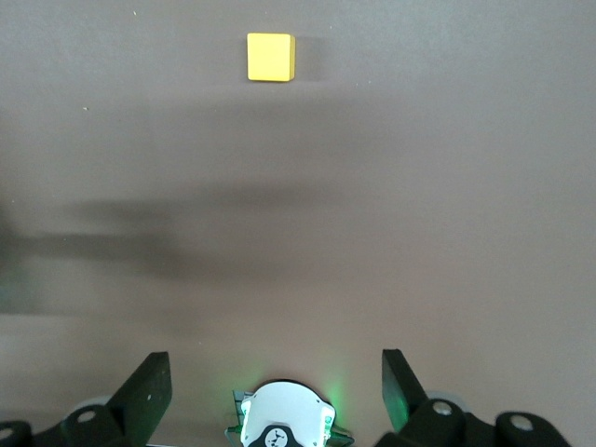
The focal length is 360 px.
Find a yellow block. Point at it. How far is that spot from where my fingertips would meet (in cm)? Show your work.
Where the fingertips would meet: pixel (276, 356), depth ≈ 16.4 cm
Yellow block: pixel (270, 57), depth ≈ 41.9 cm
Ahead = object depth − fingertip depth = 41.9 − 16.4 = 25.5 cm
Right of the fingertips ≈ -2.4 cm
Down from the fingertips ≈ -25.6 cm
Straight-line distance = √(ahead² + right² + down²) = √(25.5² + (-2.4)² + (-25.6)²) = 36.2 cm
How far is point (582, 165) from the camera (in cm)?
46.8
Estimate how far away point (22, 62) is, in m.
0.499
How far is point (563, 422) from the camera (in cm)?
65.4
